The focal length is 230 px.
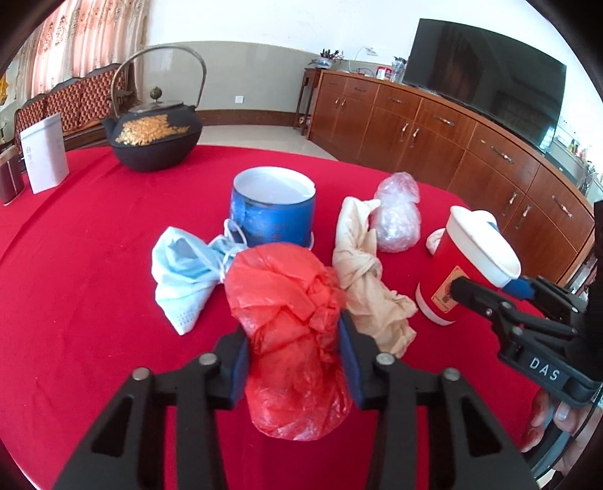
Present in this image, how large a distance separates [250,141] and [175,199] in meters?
1.830

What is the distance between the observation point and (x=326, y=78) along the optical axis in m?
1.594

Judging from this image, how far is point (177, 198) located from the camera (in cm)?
23.2

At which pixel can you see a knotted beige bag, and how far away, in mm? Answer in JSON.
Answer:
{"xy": [366, 279], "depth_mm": 148}

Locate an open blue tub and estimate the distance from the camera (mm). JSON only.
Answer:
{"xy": [273, 211], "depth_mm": 161}

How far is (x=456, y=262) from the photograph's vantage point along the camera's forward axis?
0.132 metres

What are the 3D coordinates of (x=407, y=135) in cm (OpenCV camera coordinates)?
(67.6, -73.2, 111.7)

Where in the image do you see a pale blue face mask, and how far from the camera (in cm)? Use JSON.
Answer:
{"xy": [185, 271], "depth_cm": 13.4}

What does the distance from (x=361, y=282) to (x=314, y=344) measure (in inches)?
2.48

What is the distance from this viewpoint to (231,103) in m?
1.963

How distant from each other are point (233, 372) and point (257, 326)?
25 millimetres

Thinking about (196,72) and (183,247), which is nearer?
(183,247)

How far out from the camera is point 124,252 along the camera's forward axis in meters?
0.163

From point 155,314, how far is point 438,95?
177.8 cm

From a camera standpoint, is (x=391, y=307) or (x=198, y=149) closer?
(x=391, y=307)

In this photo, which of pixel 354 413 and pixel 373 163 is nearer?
pixel 354 413

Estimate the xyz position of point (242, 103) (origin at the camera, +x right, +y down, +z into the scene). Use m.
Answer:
(-0.557, -1.638, 2.010)

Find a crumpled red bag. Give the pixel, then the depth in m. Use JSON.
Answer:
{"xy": [290, 339], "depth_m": 0.094}

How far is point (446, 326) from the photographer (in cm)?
16.5

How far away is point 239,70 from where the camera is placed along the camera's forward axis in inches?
67.37

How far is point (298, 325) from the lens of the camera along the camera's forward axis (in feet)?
0.320
